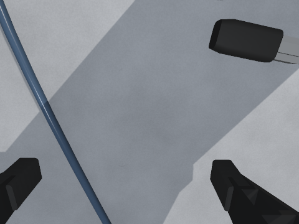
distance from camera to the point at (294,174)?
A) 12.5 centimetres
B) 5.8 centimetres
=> A) 12.5 centimetres
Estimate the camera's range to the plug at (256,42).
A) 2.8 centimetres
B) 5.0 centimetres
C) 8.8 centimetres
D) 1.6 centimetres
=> C) 8.8 centimetres
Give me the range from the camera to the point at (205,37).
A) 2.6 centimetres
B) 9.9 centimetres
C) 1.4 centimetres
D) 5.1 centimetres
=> B) 9.9 centimetres
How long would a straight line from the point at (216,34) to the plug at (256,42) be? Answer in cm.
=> 1.9 centimetres
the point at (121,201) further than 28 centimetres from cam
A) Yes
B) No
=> B) No
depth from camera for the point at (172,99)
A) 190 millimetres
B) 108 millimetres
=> B) 108 millimetres
